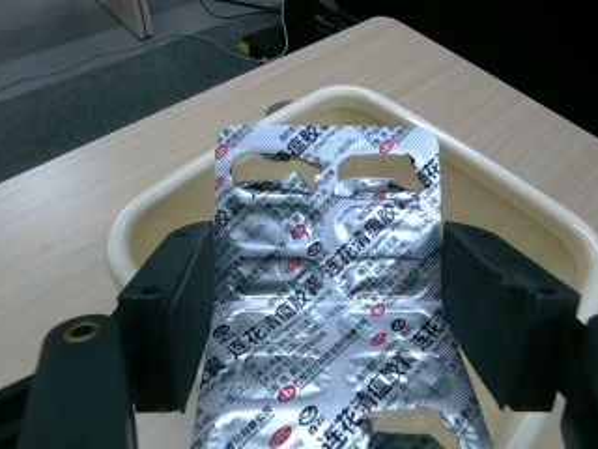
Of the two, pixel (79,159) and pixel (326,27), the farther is pixel (326,27).
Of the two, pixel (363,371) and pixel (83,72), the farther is pixel (83,72).
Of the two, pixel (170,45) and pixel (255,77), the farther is pixel (170,45).
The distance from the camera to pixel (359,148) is 8.7 centimeters.
